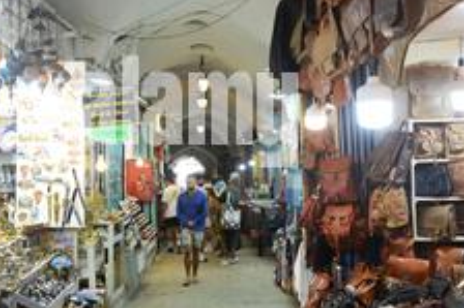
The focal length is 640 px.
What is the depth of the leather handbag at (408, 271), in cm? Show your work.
Opposite edges: (384, 266), (431, 273)
Physical span: about 39.5 cm
Apparent span = sqrt((431 - 384)^2 + (273 - 266)^2) = 48 px
Depth = focal length * physical span / apparent span = 640 * 39.5 / 48 = 526.7 cm
